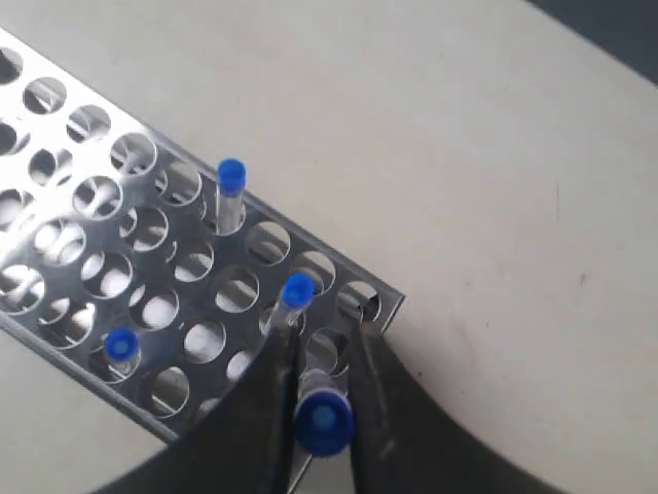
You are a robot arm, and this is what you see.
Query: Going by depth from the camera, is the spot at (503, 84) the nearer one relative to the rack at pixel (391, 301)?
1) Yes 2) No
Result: 2
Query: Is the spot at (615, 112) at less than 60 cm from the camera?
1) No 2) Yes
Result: 2
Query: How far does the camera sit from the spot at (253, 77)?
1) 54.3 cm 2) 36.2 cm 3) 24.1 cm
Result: 2
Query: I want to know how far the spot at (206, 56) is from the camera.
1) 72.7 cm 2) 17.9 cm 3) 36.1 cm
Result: 3
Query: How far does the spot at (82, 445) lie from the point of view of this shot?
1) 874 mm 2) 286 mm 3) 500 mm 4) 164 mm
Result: 2
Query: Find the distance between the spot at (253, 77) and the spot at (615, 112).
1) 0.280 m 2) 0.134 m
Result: 1
